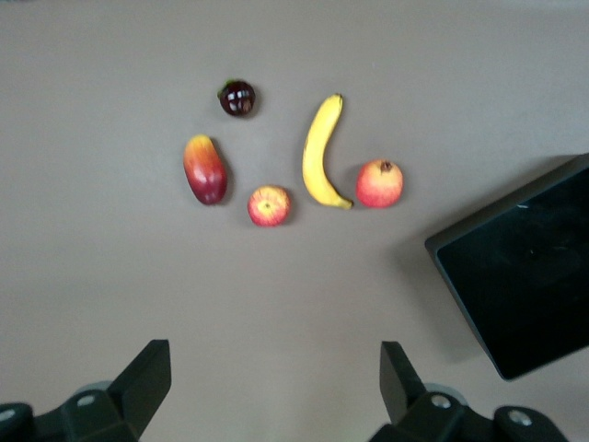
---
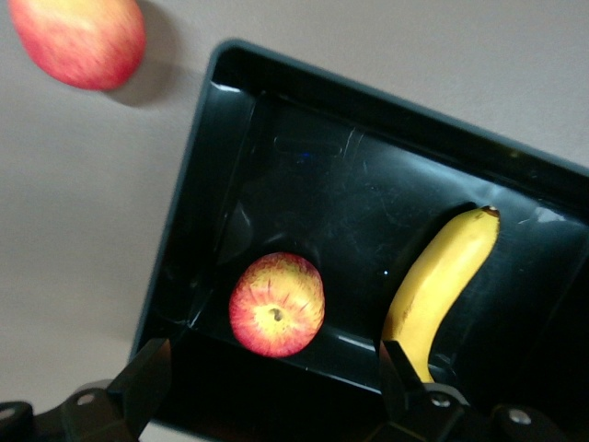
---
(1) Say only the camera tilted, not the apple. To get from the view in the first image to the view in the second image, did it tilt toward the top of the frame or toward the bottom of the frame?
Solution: toward the top of the frame
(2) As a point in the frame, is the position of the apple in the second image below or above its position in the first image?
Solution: below
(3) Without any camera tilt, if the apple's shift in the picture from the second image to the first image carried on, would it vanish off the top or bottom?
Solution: top
